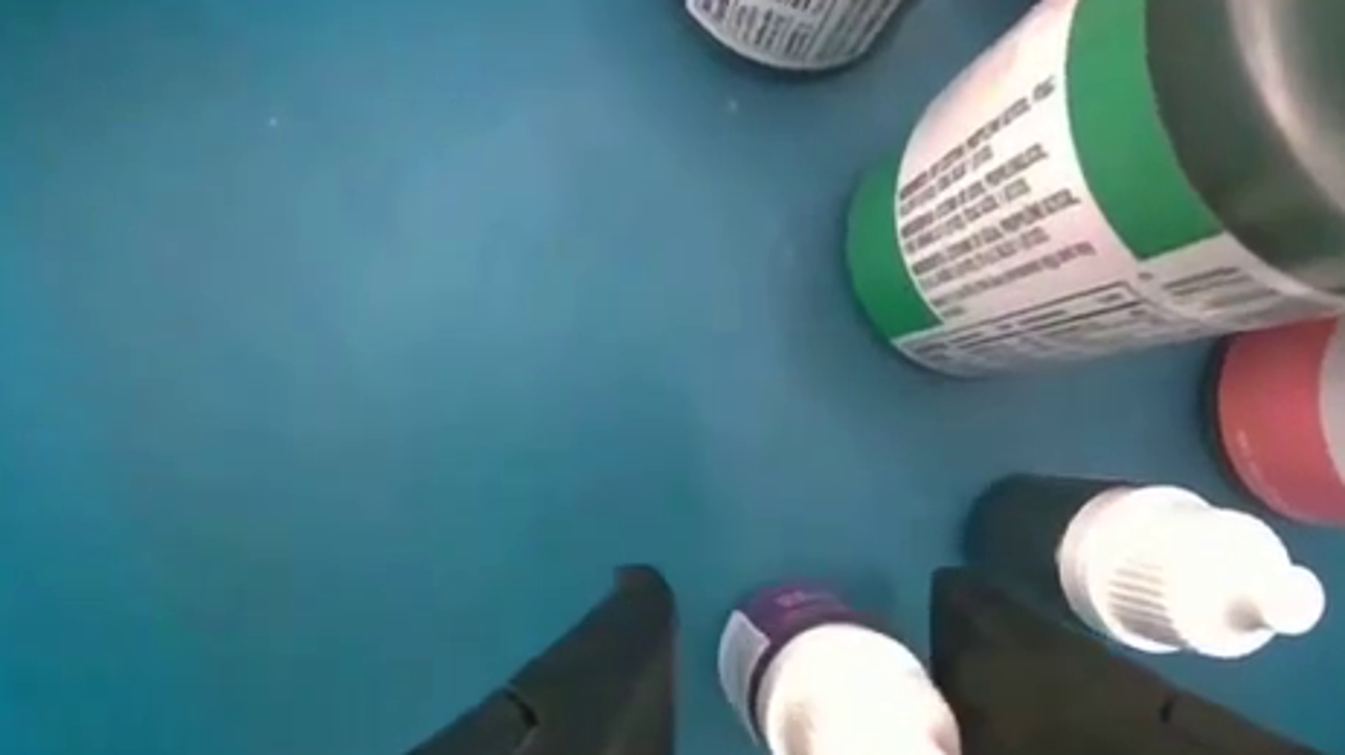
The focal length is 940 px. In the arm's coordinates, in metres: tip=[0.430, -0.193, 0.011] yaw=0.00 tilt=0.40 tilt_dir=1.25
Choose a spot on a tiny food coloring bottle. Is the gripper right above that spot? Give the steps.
Tiny food coloring bottle: at (835, 709)
Going straight down, the gripper lands at: (805, 599)
Offset right in the image ≈ -0.003 m
Offset up in the image ≈ -0.006 m
Image right, in the arm's axes = (cos(yaw), sin(yaw)) = (cos(0.00), sin(0.00)) = (1.000, 0.000)
Image up, in the arm's axes = (-sin(yaw), cos(yaw)) = (0.000, 1.000)
Move = offset right * image right + offset up * image up = -0.003 * (1.000, 0.000) + (-0.006) * (0.000, 1.000) = (-0.003, -0.006) m
New position = tip + move = (0.430, -0.193) + (-0.003, -0.006) = (0.427, -0.199) m
Distance to move = sqrt((-0.003)^2 + (-0.006)^2) = 0.007 m
Lined up (within 0.02 m)? 0.007 < 0.02, so yes
